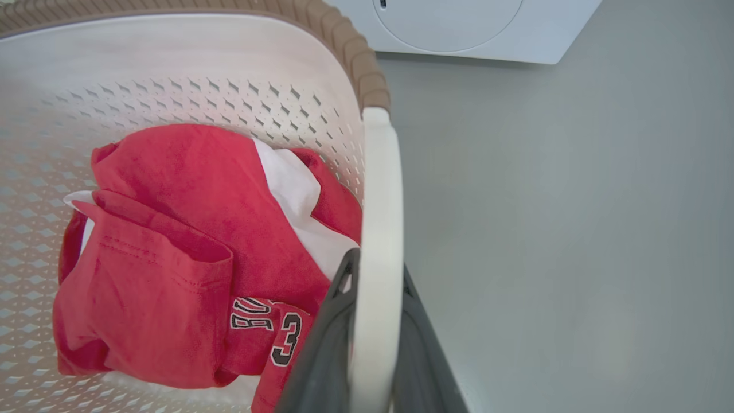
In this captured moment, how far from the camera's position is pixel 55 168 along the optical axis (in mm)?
194

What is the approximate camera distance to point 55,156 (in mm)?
192

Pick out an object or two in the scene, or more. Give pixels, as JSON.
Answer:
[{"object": "white washing machine", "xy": [458, 28]}]
